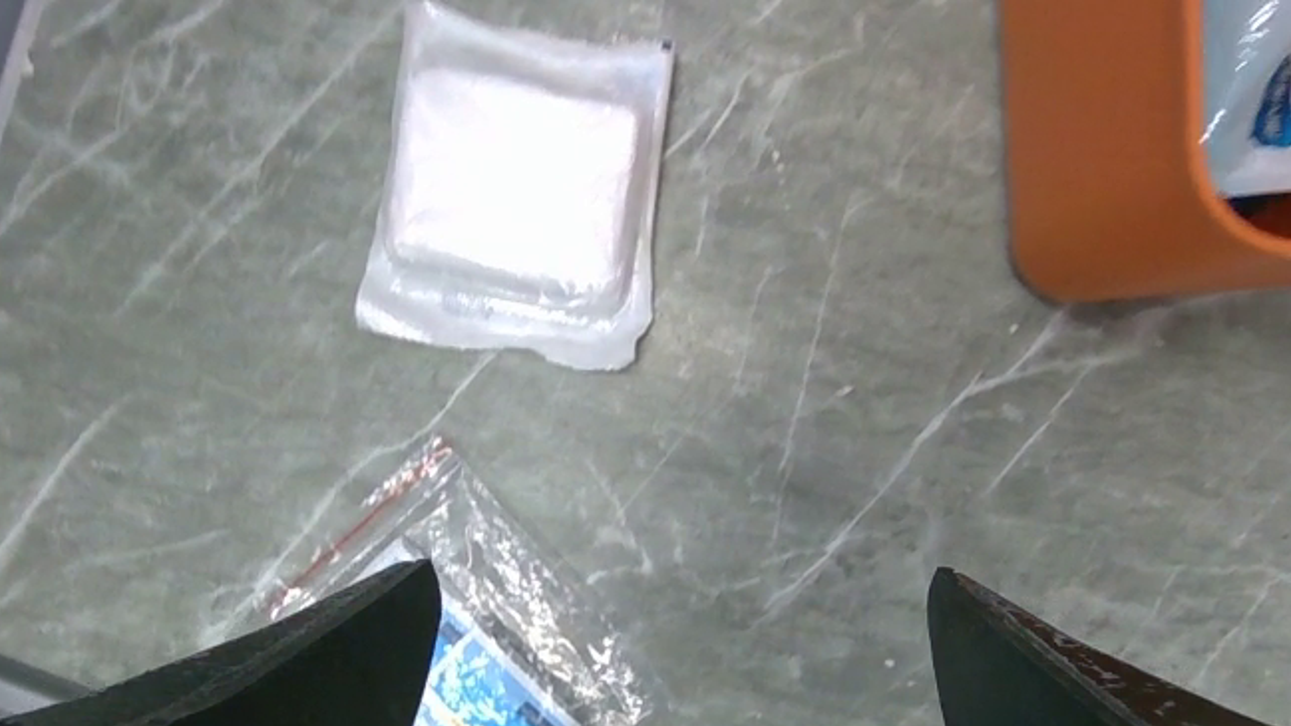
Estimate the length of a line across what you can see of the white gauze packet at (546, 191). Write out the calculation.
Real size ≈ 8.6 cm
Opposite edges: (390, 165), (653, 209)
Apparent size = √((653 − 390)² + (209 − 165)²) = 267 px
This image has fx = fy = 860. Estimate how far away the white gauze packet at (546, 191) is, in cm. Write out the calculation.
Depth = focal length × real size ÷ apparent size = 860 × 8.6 ÷ 267 = 27.7 cm
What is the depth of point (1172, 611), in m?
0.309
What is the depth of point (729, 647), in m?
0.309
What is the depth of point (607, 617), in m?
0.308
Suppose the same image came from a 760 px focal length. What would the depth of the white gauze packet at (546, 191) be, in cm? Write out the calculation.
Depth = focal length × real size ÷ apparent size = 760 × 8.6 ÷ 267 = 24.5 cm
